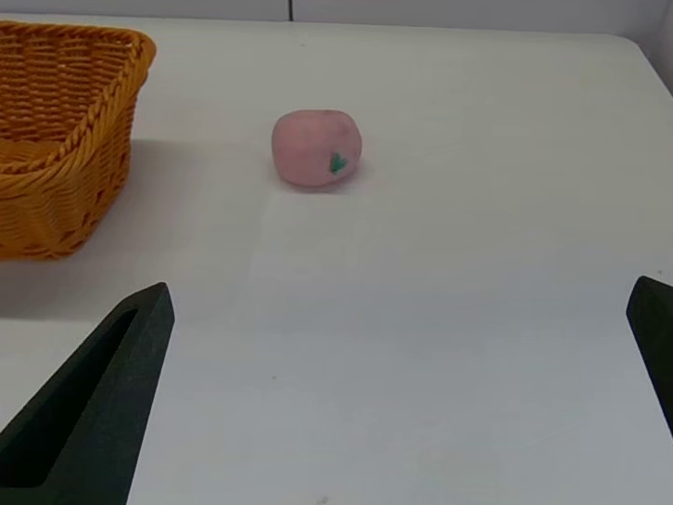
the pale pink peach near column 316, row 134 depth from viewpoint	40.2 cm
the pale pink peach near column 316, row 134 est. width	6.1 cm
